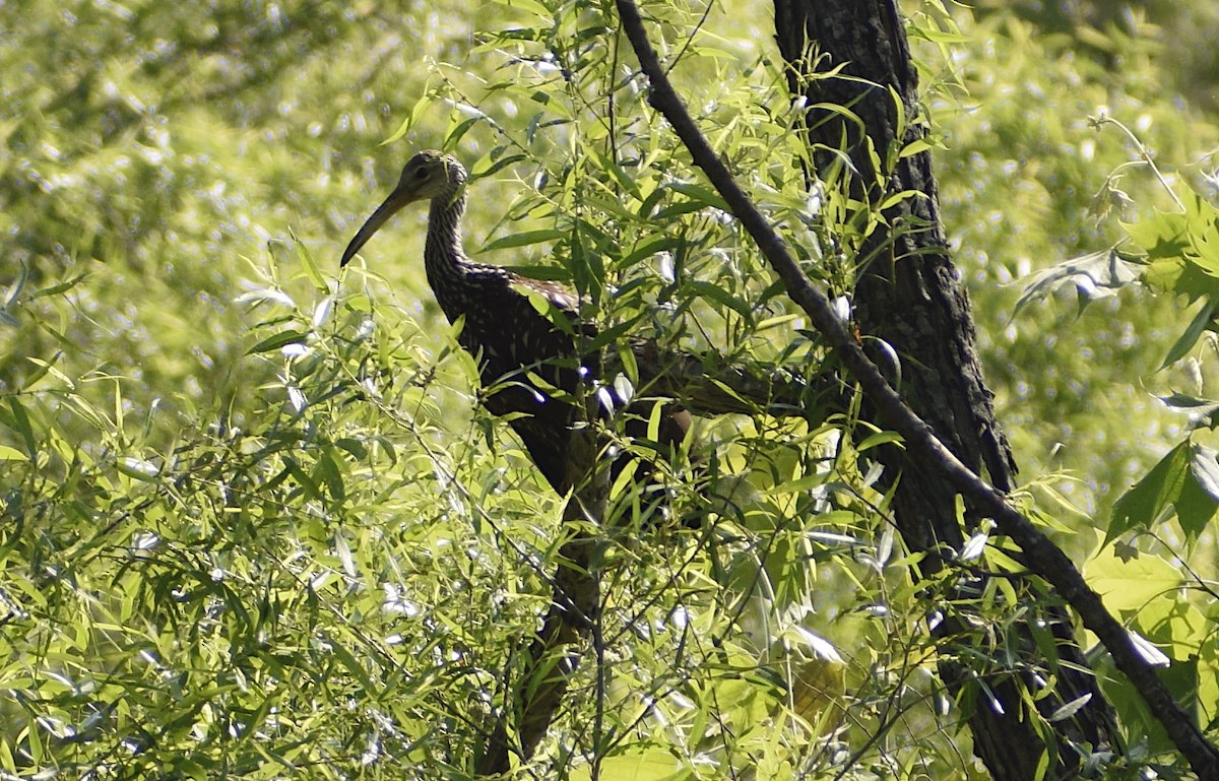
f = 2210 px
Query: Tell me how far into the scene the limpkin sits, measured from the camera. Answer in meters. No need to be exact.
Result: 2.4 m
